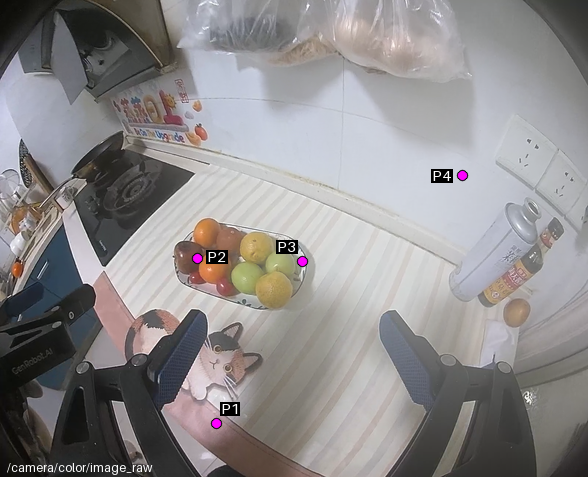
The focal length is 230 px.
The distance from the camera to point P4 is 28.2 centimetres.
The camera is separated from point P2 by 41.0 centimetres.
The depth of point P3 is 41.7 centimetres.
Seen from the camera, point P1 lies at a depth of 28.3 centimetres.
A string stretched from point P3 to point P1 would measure 33.6 centimetres.
